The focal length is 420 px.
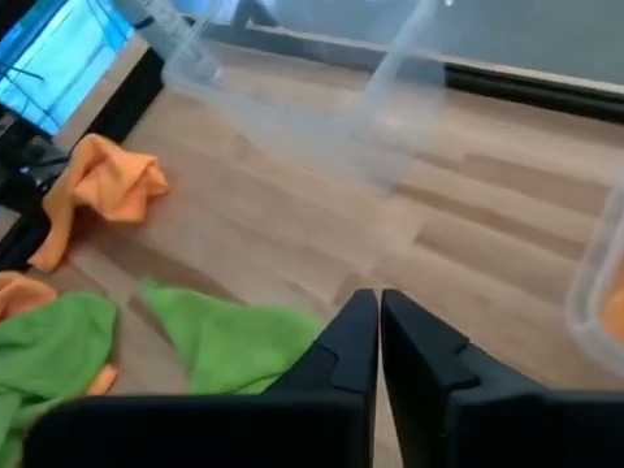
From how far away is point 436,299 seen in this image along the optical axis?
0.38 metres

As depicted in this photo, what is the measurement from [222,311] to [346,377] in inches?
16.35

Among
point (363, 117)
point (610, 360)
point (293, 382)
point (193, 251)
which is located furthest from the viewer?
point (193, 251)

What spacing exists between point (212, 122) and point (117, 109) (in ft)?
0.69

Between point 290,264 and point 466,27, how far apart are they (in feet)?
1.13

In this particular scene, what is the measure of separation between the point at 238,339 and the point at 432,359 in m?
0.38

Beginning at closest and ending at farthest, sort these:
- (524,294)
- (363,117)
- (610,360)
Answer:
(610,360) → (363,117) → (524,294)

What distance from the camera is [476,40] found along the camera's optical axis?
47.0 cm

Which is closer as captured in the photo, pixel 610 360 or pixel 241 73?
pixel 610 360

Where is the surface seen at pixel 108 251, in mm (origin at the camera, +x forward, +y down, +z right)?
(602, 24, -280)

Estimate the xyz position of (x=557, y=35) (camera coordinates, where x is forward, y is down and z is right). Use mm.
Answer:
(429, -211, 261)

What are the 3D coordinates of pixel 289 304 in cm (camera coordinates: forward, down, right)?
(44.6, 7.5, -2.3)

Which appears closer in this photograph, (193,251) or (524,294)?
(524,294)

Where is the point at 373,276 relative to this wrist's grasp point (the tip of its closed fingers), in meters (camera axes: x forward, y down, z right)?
(0.310, 0.023, 0.044)

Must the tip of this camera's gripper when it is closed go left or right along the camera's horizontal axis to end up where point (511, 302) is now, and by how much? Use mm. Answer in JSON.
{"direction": "right", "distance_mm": 155}

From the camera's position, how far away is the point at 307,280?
44.8 cm

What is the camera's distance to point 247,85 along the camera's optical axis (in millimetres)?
623

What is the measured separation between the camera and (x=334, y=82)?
548 millimetres

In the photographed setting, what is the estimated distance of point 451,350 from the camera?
0.231ft

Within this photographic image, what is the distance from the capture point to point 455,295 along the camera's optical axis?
14.81 inches

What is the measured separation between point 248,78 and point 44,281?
0.42m

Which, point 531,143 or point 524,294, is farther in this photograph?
point 531,143

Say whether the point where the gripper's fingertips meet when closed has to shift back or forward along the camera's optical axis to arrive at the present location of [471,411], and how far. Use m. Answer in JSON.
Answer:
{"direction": "back", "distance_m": 0.058}

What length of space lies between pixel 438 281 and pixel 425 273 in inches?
0.58

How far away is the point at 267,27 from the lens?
0.56m

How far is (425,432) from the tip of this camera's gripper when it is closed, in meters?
0.04

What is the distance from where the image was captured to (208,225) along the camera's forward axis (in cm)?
54.1
